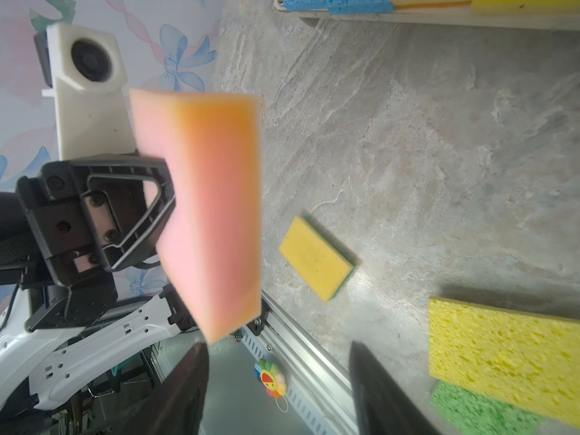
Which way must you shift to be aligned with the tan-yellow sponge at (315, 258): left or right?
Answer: Right.
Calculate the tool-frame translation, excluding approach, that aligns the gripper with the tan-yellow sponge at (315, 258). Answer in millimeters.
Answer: Right 60 mm; down 131 mm.
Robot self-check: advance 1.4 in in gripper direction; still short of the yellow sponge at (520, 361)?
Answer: Yes.
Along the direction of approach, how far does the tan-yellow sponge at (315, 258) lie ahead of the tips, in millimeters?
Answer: 242 mm.
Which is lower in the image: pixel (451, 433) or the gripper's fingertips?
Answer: Pixel (451, 433).
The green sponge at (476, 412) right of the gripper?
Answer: Yes.
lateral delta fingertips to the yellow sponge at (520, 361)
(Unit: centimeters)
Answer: Right 21.3 cm.
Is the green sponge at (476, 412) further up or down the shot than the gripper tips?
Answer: Down.
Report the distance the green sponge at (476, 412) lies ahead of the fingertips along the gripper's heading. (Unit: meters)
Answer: 0.074 m.
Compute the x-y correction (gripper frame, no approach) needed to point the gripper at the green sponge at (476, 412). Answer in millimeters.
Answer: Right 205 mm; down 189 mm.
